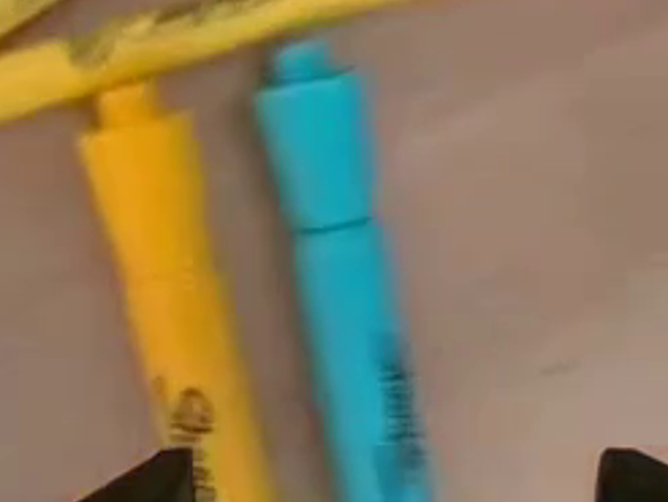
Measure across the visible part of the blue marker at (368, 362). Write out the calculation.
Physical span: about 1.7 cm
Edges: (316, 372), (409, 356)
Span in pixels = sqrt((409 - 316)^2 + (372 - 356)^2) = 94 px
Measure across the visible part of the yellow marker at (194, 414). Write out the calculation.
Physical span: about 1.6 cm
Edges: (158, 423), (251, 400)
Span in pixels = sqrt((251 - 158)^2 + (423 - 400)^2) = 96 px
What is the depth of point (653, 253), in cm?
18.5
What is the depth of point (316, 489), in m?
0.17
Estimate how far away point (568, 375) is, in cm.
18.7
